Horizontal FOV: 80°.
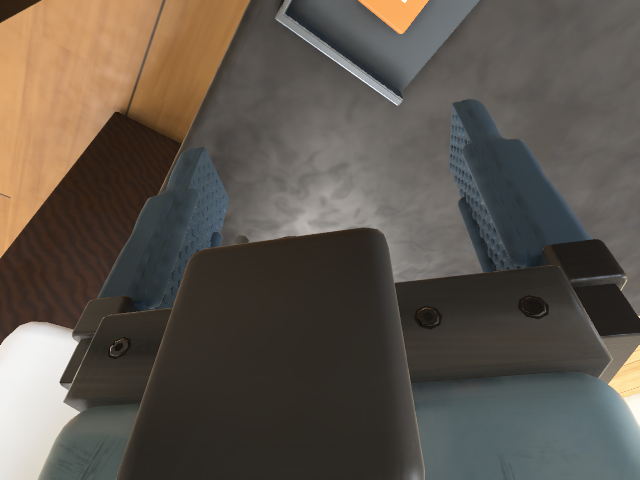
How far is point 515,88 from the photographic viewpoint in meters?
0.334

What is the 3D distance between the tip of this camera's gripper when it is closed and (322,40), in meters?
0.176

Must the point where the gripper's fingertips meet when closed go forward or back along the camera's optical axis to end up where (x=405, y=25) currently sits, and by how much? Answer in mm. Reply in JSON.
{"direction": "forward", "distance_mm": 122}

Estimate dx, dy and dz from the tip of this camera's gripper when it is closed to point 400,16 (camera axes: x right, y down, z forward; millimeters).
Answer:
(54, -125, 118)

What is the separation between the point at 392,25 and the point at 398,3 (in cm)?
1.4

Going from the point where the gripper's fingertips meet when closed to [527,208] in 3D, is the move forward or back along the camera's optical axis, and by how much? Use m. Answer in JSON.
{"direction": "back", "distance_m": 0.060}

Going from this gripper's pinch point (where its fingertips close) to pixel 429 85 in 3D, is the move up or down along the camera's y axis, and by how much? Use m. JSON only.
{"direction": "up", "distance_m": 0.100}

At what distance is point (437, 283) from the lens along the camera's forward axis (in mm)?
73

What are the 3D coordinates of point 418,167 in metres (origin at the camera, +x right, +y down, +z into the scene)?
(0.102, -0.075, 0.394)

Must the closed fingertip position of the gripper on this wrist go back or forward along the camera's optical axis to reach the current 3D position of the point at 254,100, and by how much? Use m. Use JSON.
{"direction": "forward", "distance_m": 0.188}

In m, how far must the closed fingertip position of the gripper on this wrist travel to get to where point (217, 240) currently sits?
0.056

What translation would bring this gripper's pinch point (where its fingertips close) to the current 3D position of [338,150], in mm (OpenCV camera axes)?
(15, -55, 225)

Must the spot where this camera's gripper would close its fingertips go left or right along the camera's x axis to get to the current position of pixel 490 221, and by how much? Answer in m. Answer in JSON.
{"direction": "right", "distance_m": 0.045}

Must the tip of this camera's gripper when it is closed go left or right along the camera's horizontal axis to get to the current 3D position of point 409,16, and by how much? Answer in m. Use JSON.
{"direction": "right", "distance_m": 0.060}

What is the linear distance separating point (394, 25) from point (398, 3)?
1.4cm

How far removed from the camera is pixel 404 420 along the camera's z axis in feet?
0.123

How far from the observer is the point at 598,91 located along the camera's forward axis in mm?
335

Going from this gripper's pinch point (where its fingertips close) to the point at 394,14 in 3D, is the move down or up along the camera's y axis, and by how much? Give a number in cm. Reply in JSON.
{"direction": "up", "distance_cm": 12.6}

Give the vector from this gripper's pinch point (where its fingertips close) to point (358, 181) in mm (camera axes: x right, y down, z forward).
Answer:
(37, -28, 252)

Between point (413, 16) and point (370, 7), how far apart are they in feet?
0.104
